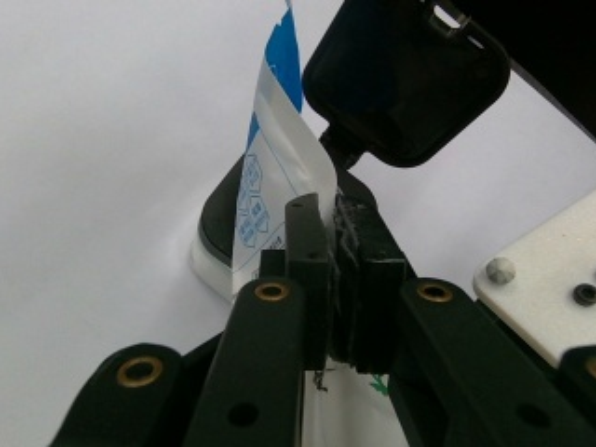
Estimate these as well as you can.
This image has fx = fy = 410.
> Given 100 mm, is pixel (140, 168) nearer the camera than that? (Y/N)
N.
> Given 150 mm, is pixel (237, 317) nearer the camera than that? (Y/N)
Y.
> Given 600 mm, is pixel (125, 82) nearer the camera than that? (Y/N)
Y.
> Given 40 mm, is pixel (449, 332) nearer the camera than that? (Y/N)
N.
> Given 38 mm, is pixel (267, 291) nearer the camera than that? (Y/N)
N.
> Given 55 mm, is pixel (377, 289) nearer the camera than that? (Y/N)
N.
